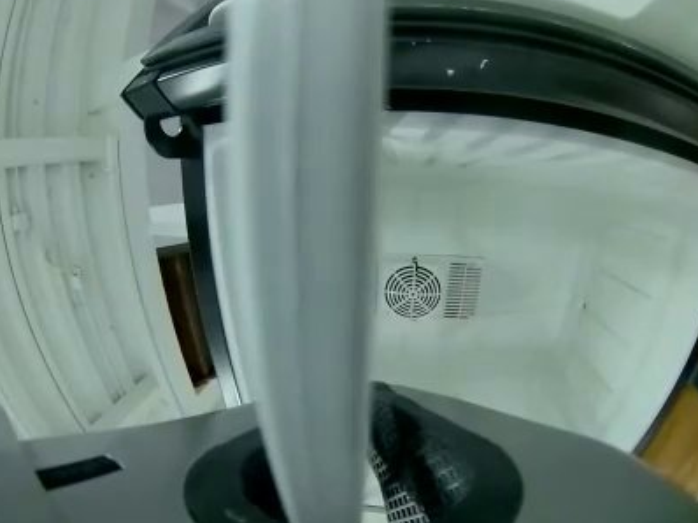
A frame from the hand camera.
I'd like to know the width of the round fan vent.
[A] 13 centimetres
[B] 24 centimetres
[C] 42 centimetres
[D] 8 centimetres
[D]
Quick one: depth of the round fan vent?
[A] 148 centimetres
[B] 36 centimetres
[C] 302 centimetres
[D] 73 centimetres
[B]
